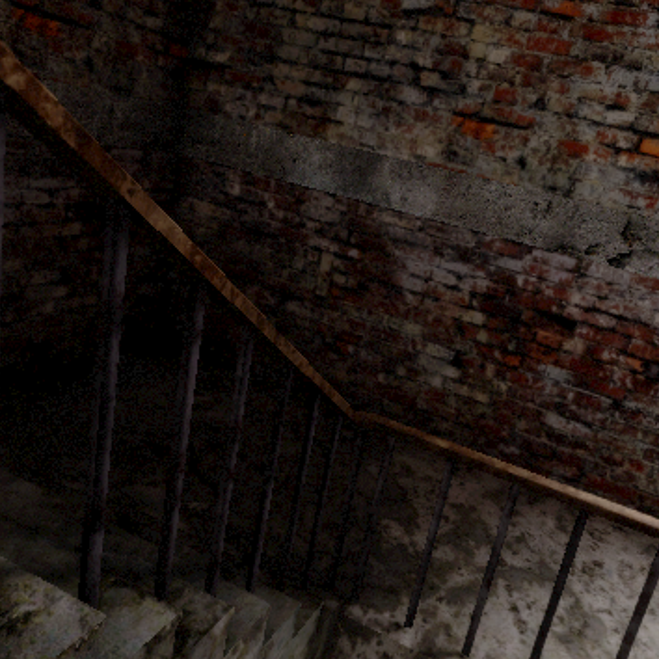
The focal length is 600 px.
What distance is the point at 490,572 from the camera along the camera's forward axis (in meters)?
2.11

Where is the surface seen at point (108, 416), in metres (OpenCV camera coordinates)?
(-0.37, 0.15, 1.10)

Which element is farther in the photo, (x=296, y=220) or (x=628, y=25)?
(x=296, y=220)

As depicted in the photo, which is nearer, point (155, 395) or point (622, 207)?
point (622, 207)

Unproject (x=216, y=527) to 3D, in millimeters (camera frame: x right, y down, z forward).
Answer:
(-270, 499, 1565)

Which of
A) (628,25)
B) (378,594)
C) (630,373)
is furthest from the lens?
(630,373)

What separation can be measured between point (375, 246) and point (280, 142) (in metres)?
0.92

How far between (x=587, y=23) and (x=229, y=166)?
93.2 inches

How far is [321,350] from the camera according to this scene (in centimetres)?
405

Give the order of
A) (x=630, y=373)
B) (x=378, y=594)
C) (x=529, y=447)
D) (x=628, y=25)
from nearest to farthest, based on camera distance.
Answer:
1. (x=378, y=594)
2. (x=628, y=25)
3. (x=630, y=373)
4. (x=529, y=447)

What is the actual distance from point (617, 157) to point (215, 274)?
2601 millimetres

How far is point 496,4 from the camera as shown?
10.2ft

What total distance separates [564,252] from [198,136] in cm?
255

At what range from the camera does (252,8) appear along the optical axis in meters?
3.80

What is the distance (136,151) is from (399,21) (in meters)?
1.84

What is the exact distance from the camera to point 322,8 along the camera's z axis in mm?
3578

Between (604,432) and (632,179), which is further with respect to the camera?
(604,432)

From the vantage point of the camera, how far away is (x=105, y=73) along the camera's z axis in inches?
143

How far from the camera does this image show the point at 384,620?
7.72 feet

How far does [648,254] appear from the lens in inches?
117

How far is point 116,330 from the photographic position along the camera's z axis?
105 centimetres

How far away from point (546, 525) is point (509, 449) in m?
0.55

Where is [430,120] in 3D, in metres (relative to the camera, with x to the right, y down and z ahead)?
(0.60, -1.22, 3.39)
